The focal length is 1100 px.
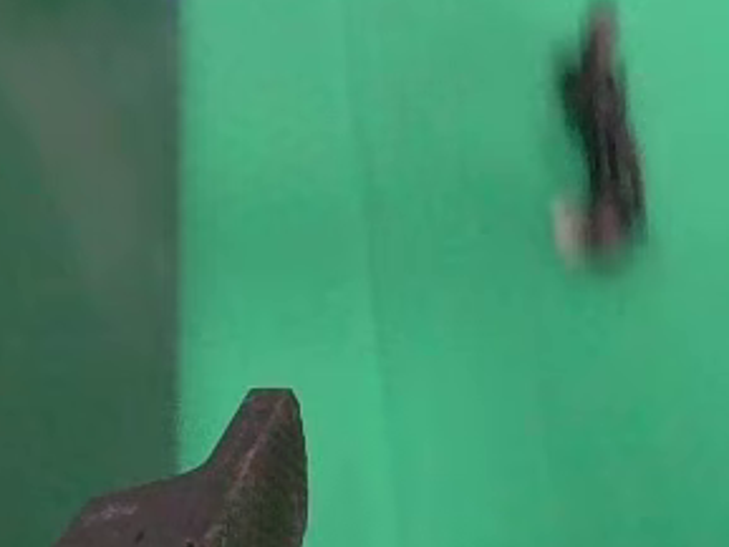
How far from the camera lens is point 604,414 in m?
0.567

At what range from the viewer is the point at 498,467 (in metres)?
0.553

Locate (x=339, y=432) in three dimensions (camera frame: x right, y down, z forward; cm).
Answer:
(-1.1, 8.3, 57.8)

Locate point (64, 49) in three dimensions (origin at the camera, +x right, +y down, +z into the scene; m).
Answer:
(-0.532, -0.406, 2.214)

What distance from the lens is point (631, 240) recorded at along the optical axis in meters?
0.648

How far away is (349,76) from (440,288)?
202 mm

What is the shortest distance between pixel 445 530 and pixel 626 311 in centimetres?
17.2

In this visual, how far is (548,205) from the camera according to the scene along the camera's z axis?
0.676m

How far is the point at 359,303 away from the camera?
636 mm

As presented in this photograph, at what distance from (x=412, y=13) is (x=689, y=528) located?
0.449 meters

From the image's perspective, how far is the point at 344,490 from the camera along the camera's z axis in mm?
554

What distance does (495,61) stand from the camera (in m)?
0.776

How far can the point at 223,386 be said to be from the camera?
1.988 feet

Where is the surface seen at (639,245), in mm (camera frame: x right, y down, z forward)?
(165, -17, 648)

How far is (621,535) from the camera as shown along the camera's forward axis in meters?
0.518
